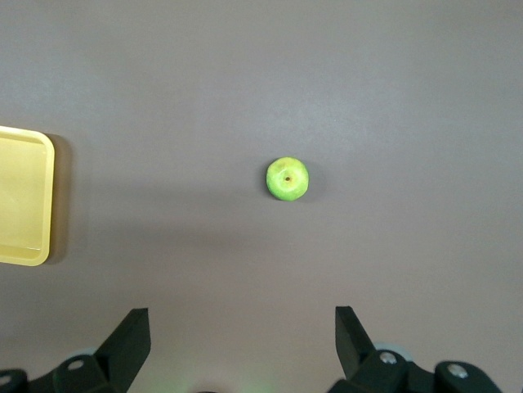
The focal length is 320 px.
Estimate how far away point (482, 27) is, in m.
0.576
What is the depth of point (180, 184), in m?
0.621
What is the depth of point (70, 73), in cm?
58.9
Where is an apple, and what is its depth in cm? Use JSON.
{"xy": [288, 175], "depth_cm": 55.5}
